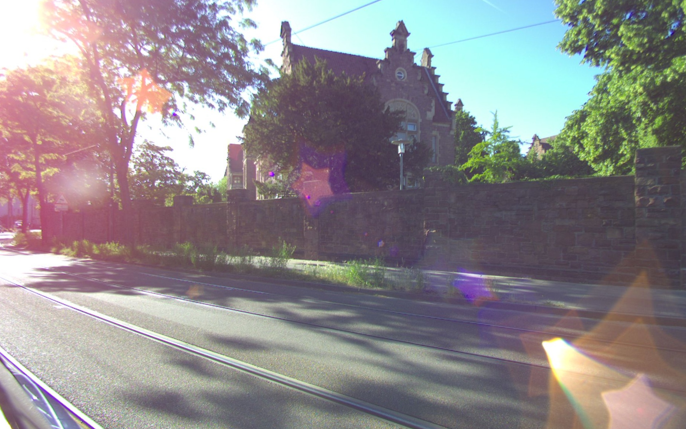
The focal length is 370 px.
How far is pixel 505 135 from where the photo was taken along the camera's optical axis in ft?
149

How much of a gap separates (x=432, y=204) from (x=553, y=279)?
345cm

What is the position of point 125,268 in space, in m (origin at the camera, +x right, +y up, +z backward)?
(-7.97, -1.91, -13.76)

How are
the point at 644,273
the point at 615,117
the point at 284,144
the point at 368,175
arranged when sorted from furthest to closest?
1. the point at 284,144
2. the point at 368,175
3. the point at 615,117
4. the point at 644,273

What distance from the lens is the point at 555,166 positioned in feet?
225

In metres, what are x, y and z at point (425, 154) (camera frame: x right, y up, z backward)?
(4.26, 2.97, -19.19)

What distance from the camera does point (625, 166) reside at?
1556 centimetres

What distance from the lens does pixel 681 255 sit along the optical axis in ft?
23.7

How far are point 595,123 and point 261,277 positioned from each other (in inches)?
550

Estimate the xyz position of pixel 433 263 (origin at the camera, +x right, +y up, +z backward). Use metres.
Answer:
(2.53, -1.32, -10.46)

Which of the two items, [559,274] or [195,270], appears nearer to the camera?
[559,274]

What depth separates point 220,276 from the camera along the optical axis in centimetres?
1076

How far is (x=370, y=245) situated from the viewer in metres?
11.9

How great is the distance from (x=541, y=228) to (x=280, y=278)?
6.47 meters

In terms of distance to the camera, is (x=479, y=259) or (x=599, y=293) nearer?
(x=599, y=293)

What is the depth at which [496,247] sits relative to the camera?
9.44m

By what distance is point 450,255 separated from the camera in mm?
10231

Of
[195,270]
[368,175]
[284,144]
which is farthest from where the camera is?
[284,144]

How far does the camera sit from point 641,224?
767 cm

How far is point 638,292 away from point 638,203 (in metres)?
1.90

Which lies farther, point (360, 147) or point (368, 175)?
point (368, 175)

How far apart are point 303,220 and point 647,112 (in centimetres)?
1295

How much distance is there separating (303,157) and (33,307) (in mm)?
12755
